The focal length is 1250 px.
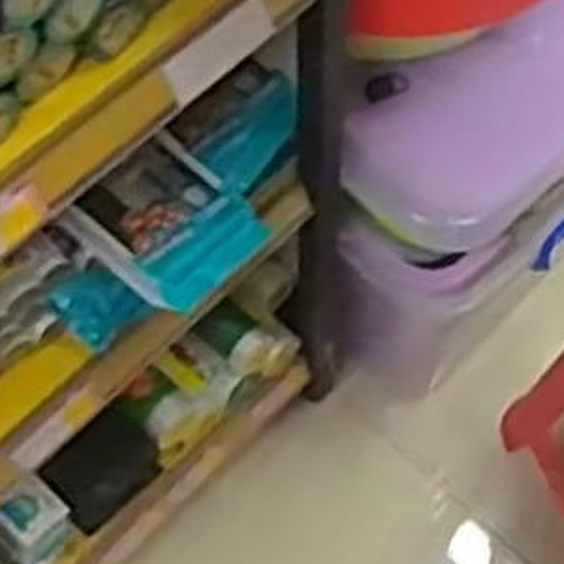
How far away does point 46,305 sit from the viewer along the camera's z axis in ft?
3.536

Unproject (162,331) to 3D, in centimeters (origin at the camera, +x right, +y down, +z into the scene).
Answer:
(-10.4, 4.3, 111.6)

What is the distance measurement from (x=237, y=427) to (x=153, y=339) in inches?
17.39

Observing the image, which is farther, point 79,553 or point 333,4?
point 79,553

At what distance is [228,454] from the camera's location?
153.8 cm

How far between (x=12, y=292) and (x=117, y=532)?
0.531m

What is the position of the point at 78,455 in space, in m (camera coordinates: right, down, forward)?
(-0.209, 0.177, 1.327)

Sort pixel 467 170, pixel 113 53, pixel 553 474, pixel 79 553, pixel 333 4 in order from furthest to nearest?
pixel 553 474 → pixel 79 553 → pixel 467 170 → pixel 333 4 → pixel 113 53

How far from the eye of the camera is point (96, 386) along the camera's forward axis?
1.118 meters

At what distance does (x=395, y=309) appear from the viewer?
1.481 m

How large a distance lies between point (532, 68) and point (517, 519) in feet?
2.176

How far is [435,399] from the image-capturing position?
5.461ft

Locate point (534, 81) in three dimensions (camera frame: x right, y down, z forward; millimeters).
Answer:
(259, -204, 1260)

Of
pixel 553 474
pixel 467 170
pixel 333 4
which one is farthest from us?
pixel 553 474

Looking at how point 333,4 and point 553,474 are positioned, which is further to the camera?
point 553,474

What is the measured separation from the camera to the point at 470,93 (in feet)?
4.097

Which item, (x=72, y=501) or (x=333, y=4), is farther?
(x=72, y=501)

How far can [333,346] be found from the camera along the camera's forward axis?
5.173 ft

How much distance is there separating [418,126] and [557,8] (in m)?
0.201

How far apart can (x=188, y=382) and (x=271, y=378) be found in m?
0.109

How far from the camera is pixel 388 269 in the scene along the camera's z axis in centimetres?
141.7

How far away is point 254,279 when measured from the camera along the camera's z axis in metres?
1.448

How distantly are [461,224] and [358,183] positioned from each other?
11.4 cm
